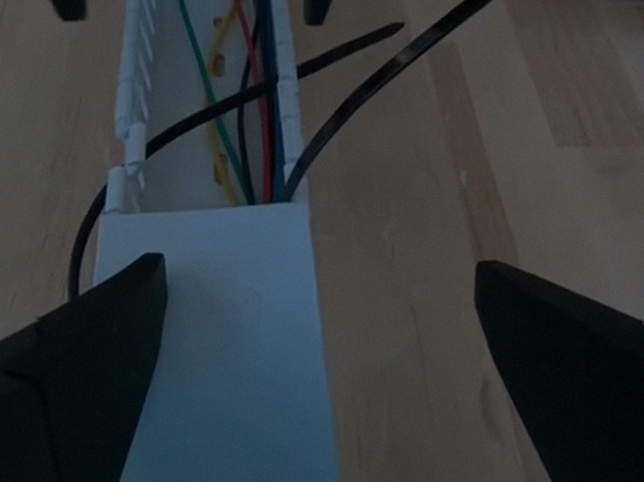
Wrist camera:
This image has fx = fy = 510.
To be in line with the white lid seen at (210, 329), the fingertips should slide 2.4 cm to the left.
